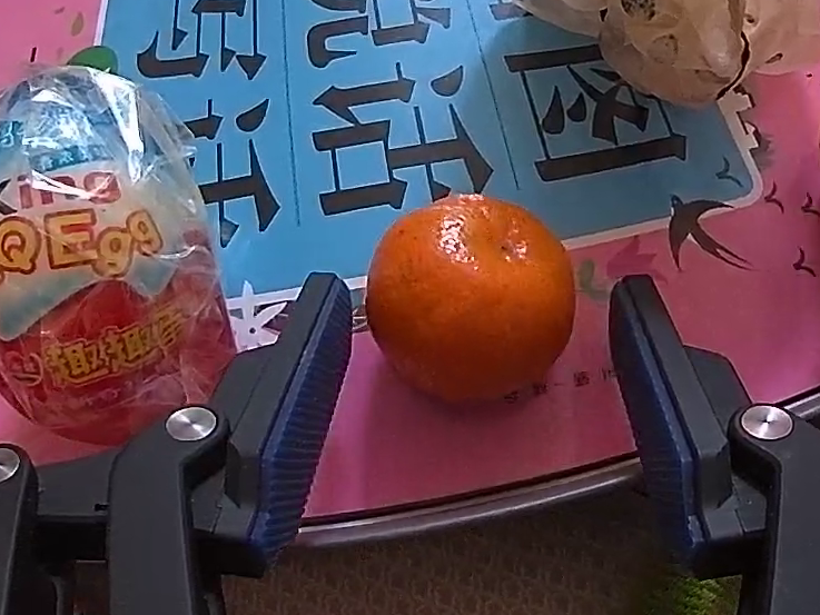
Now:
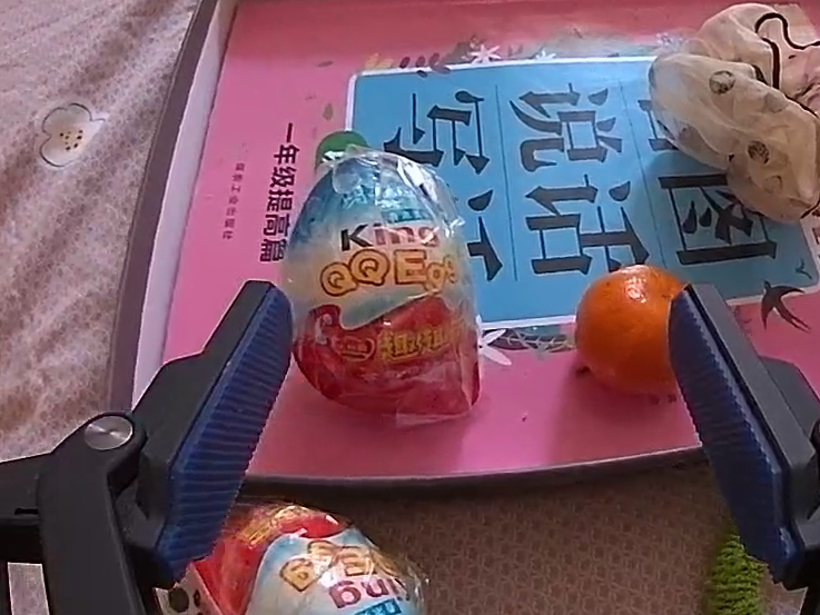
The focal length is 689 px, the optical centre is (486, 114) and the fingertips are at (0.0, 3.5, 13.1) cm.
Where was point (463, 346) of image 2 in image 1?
[189, 348]
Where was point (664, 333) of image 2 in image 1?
[500, 306]
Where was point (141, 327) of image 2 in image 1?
out of view
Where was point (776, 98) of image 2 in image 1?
out of view
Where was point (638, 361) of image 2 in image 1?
[461, 353]
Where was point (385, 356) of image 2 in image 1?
[60, 377]
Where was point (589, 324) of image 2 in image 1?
[380, 298]
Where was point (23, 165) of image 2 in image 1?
out of view
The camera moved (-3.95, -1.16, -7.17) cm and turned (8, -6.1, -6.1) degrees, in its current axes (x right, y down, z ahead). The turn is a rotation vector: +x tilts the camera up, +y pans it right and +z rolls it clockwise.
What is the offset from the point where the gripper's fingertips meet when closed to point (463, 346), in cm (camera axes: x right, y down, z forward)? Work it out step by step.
Match in image 1: (189, 348)
Lens distortion: too large to triangulate
Depth ≈ 17.8 cm
Right of the camera ≈ -0.6 cm
Down from the camera ≈ 6.2 cm
Offset = (right, down, depth) − fingertips = (-0.6, 6.2, 17.8) − (0.0, 3.5, 13.1) = (-0.6, 2.7, 4.7) cm
Between the fingers? no
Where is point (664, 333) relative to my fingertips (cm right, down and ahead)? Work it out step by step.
Match in image 1: (500, 306)
Lens distortion: too large to triangulate
Depth ≈ 17.9 cm
Right of the camera ≈ 4.9 cm
Down from the camera ≈ 6.0 cm
Offset = (right, down, depth) − fingertips = (4.9, 6.0, 17.9) − (0.0, 3.5, 13.1) = (4.9, 2.5, 4.8) cm
Between the fingers? no
